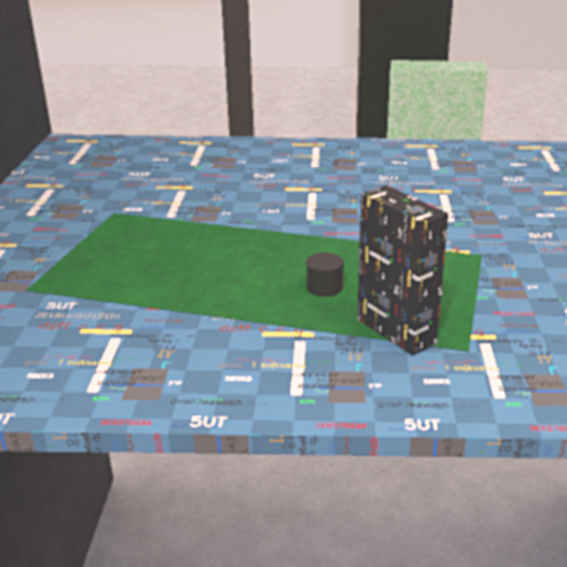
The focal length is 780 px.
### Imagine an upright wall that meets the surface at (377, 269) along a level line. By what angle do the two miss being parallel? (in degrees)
About 0 degrees

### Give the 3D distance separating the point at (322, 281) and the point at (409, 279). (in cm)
About 16 cm

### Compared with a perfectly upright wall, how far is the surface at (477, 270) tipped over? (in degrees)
About 85 degrees

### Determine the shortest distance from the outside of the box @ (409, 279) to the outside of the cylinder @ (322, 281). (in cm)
About 6 cm

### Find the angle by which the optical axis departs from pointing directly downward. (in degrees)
About 60 degrees

